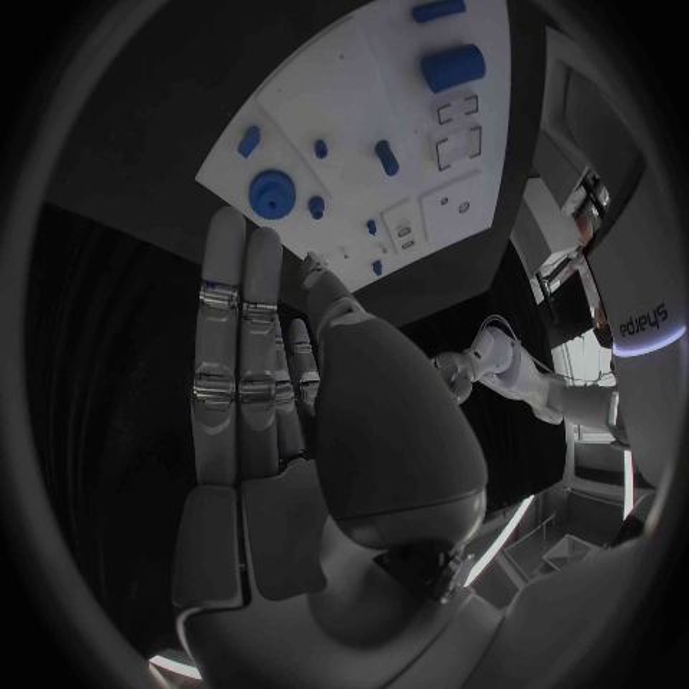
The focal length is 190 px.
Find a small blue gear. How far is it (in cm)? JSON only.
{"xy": [272, 193], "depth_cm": 19.7}
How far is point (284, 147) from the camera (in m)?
0.169
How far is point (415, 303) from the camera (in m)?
0.626
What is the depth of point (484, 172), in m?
0.210
